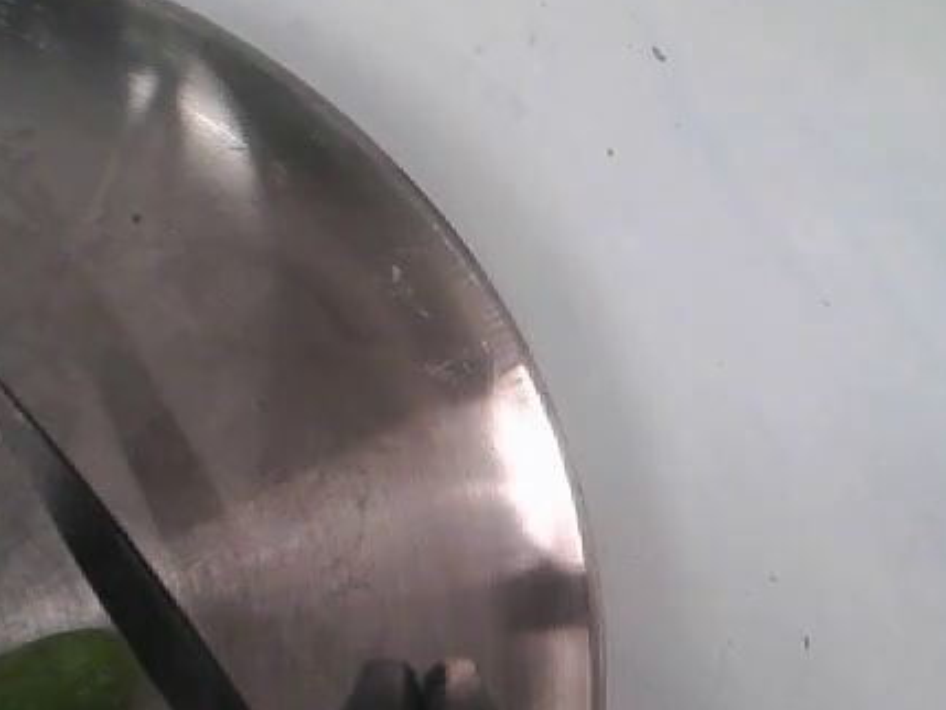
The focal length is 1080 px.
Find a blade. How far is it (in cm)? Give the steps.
Location: (124, 594)
Edge pixels: (90, 584), (138, 553)
Size in the image = √((138 - 90)² + (584 - 553)²) = 57 px
Real size ≈ 1.0 cm
Distance = focal length · real size / size in the image = 1080 · 1.0 / 57 = 18.9 cm
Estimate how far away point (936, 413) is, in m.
0.28
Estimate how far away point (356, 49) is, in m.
0.24
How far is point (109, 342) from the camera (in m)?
0.21
